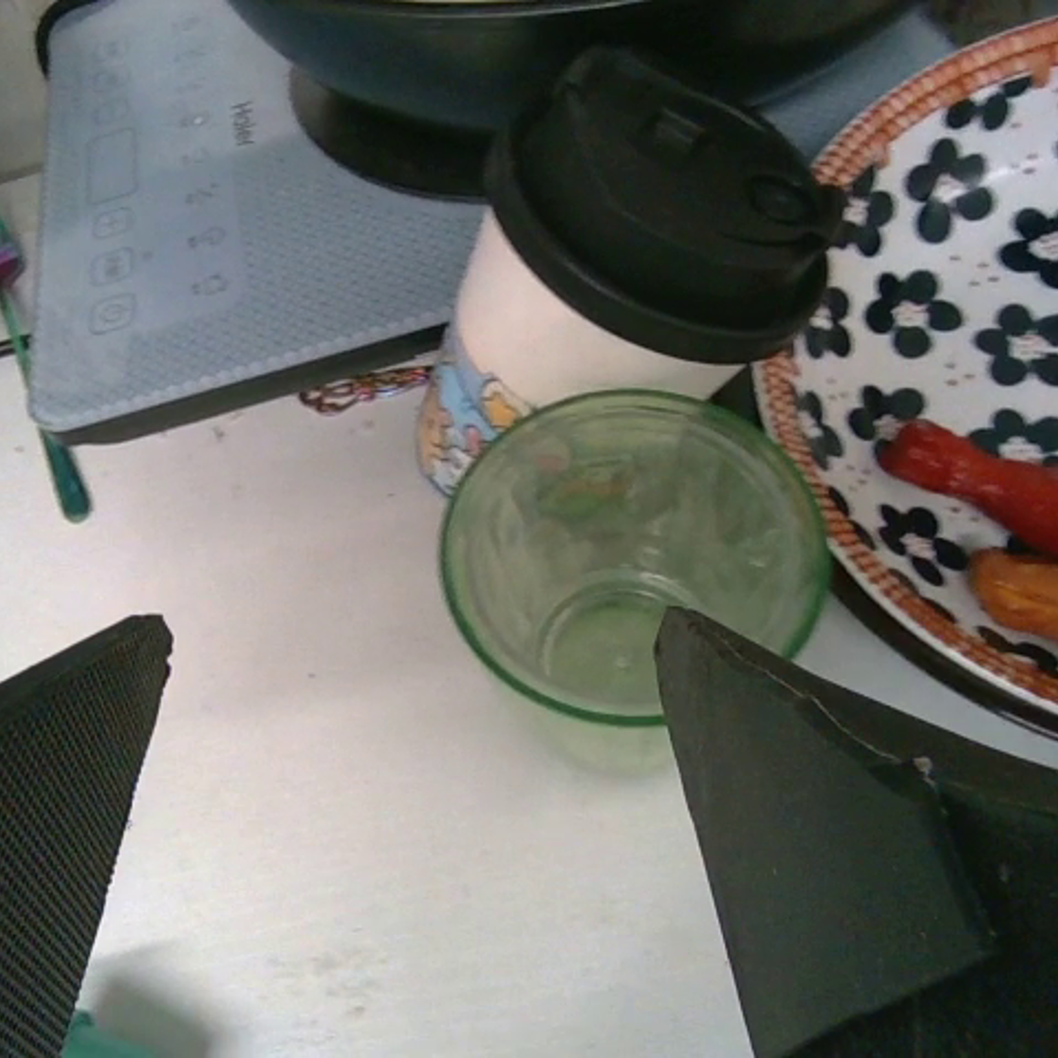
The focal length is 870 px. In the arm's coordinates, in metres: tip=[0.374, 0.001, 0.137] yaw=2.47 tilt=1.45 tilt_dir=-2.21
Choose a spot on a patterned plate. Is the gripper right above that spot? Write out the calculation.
Patterned plate: pixel (962, 318)
Going straight down, the gripper lands at: (486, 823)
Error right in the image ~ 0.156 m
Error up in the image ~ 0.129 m
Image right, in the arm's axes = (cos(yaw), sin(yaw)) = (cos(2.47), sin(2.47)) = (-0.783, 0.622)
Image up, in the arm's axes = (-sin(yaw), cos(yaw)) = (-0.622, -0.783)
Move = error right * image right + error up * image up = 0.156 * (-0.783, 0.622) + 0.129 * (-0.622, -0.783) = (-0.202, -0.004) m
Goal = tip + move = (0.374, 0.001) + (-0.202, -0.004) = (0.172, -0.003) m
Length of the move = sqrt((-0.202)**2 + (-0.004)**2) = 0.202 m
Lined up (within 0.02 m)? 0.202 >= 0.02, so no
